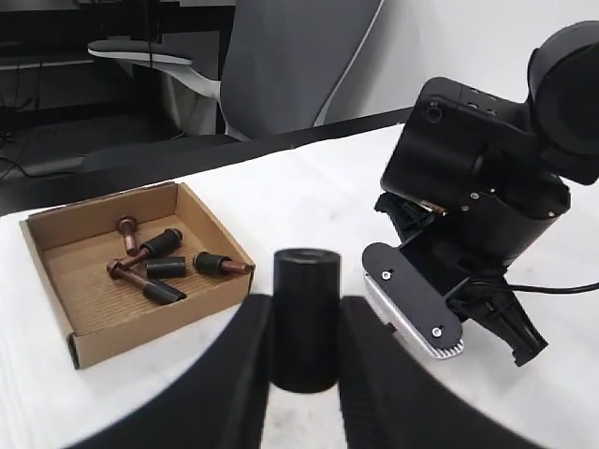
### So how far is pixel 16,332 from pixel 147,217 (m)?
Approx. 0.164 metres

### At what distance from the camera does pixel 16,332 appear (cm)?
Approx. 36.4 centimetres

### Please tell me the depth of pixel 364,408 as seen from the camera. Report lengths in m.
Approx. 0.082 metres

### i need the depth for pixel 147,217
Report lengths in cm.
Approx. 48.9 centimetres

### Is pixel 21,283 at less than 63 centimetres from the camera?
Yes

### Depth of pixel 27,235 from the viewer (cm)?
Approx. 39.8 centimetres

